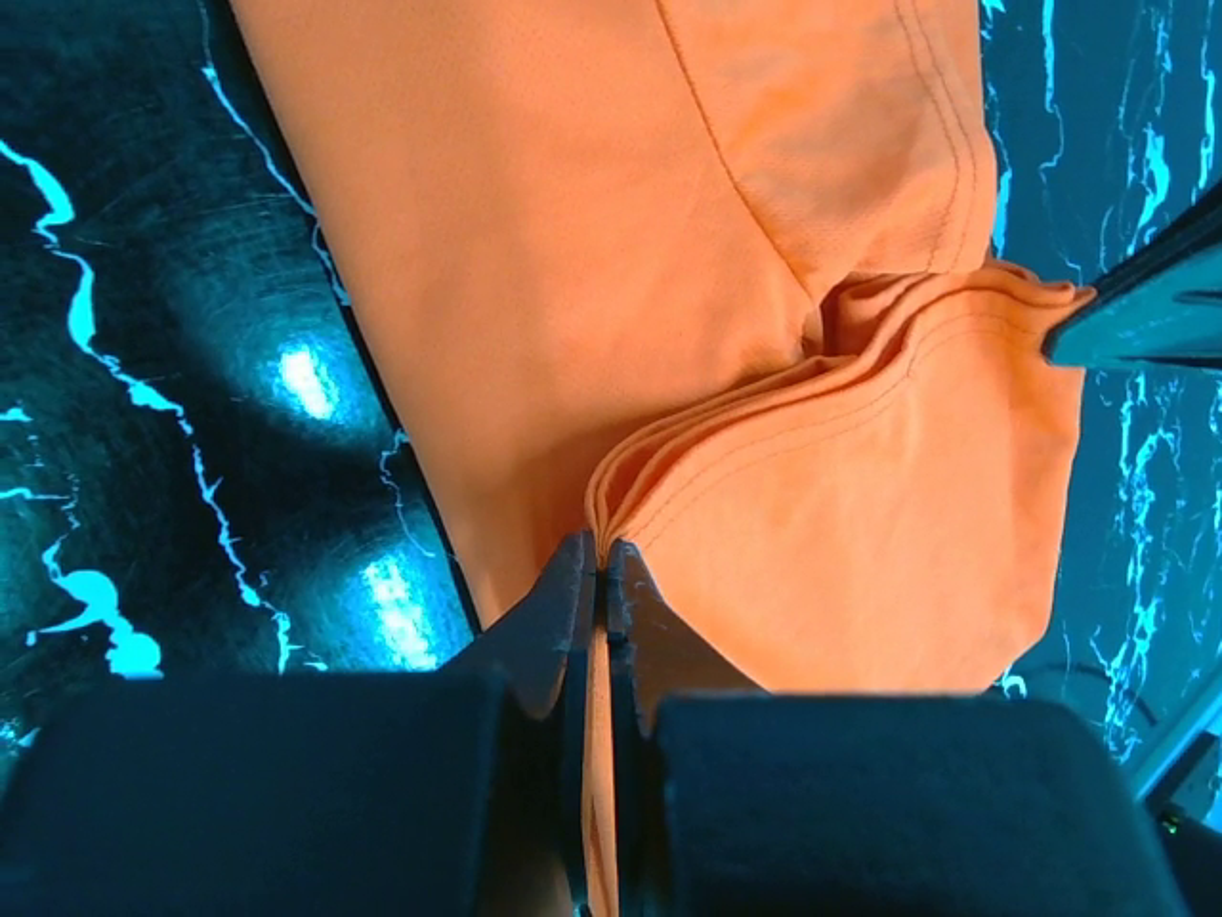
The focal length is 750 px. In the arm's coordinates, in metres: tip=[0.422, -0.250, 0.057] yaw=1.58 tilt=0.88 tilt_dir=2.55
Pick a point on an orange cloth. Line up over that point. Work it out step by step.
Orange cloth: at (684, 306)
Spot straight below the gripper: (528, 527)
Error right in the image ≈ 0.044 m
Error up in the image ≈ 0.053 m
Image right, in the arm's axes = (cos(yaw), sin(yaw)) = (cos(1.58), sin(1.58)) = (-0.009, 1.000)
Image up, in the arm's axes = (-sin(yaw), cos(yaw)) = (-1.000, -0.009)
Move = error right × image right + error up × image up = 0.044 × (-0.009, 1.000) + 0.053 × (-1.000, -0.009) = (-0.053, 0.044) m
New position = tip + move = (0.422, -0.250) + (-0.053, 0.044) = (0.369, -0.206) m
Length of the move = √((-0.053)² + 0.044²) = 0.069 m
Lined up before the move (within 0.02 m)? 0.069 ≥ 0.02, so no
